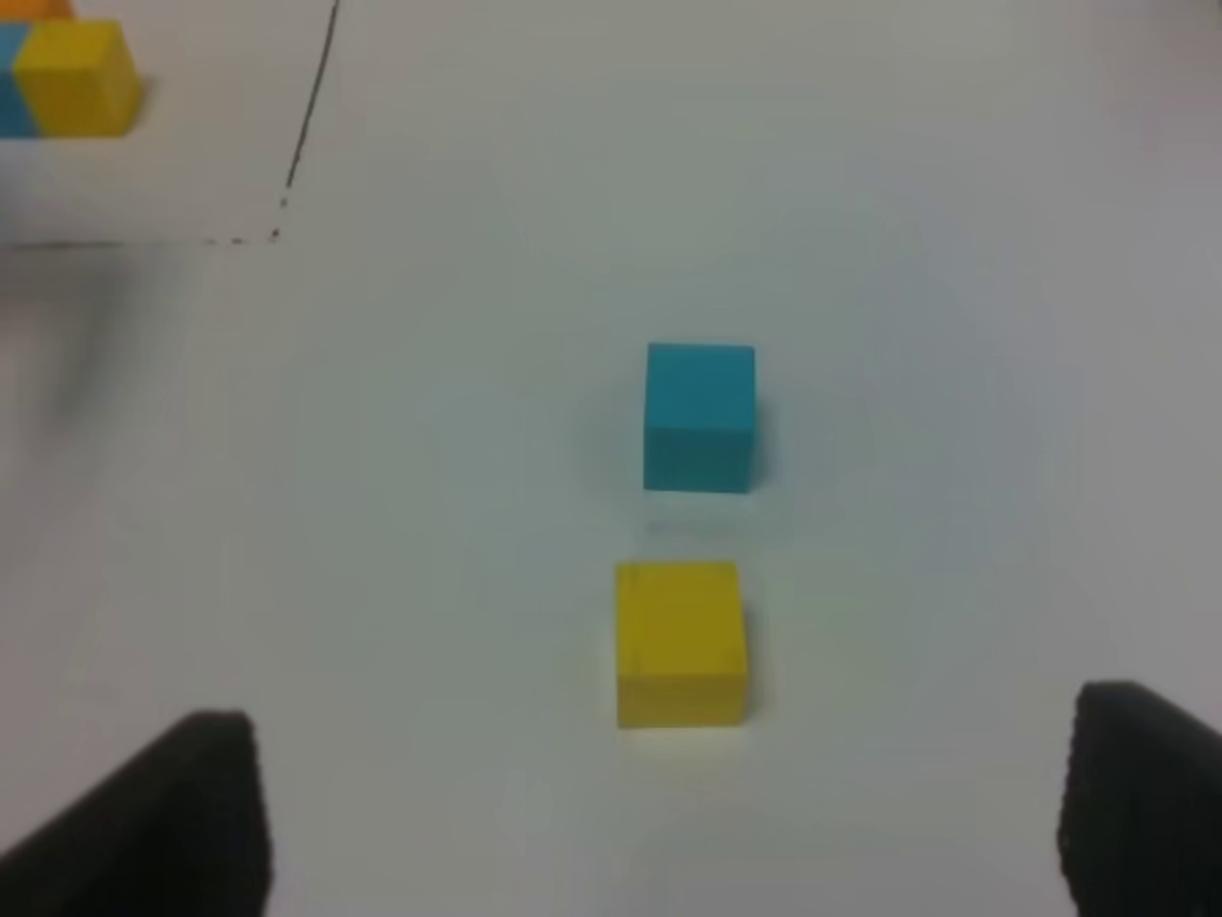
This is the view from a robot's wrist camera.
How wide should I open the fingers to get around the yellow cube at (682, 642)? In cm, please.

4.0 centimeters, roughly.

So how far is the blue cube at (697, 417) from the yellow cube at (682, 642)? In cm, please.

It's about 8.9 centimeters.

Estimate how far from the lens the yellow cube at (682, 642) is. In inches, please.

Its depth is about 14.1 inches.

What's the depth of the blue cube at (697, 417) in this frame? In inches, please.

That's 16.1 inches.

